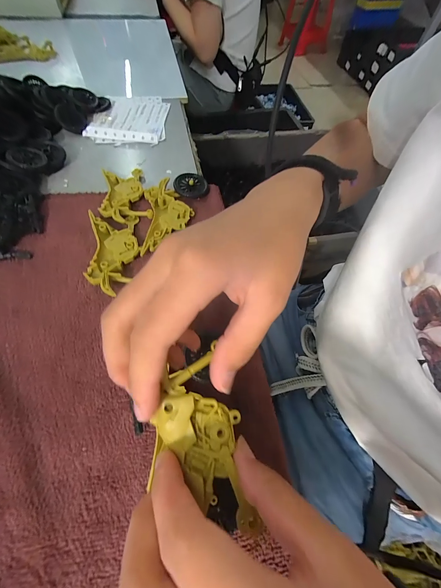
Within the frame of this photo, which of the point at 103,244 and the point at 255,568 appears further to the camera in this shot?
the point at 103,244

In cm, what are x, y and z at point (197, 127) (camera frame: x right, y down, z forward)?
(-9.2, -67.2, 101.0)

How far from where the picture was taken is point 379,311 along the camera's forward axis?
0.221 m

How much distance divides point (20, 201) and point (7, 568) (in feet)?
0.946

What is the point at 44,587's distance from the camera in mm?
131

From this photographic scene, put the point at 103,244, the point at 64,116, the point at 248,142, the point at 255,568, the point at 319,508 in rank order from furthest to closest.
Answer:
1. the point at 248,142
2. the point at 64,116
3. the point at 319,508
4. the point at 103,244
5. the point at 255,568

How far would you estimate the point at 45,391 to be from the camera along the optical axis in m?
0.179

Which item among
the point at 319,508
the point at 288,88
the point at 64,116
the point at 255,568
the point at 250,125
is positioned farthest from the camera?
the point at 288,88

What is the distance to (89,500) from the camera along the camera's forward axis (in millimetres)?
150

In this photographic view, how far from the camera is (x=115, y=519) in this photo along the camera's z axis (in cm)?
14.7

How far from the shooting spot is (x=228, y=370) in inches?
5.23

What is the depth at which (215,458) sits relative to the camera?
128 mm

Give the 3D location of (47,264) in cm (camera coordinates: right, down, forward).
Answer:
(-16.3, -2.8, 23.4)

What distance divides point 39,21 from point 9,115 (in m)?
0.592

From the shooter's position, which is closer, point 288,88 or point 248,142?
point 248,142

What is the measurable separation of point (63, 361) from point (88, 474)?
7.9 cm

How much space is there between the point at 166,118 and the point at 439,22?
2322mm

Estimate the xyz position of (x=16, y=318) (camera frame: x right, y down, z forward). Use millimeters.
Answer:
(-168, 20, 205)

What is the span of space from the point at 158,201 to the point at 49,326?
0.159m

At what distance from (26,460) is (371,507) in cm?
33.9

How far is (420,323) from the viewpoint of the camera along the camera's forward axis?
0.178m

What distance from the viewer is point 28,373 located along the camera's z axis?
0.184 meters

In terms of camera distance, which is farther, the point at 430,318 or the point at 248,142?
the point at 248,142
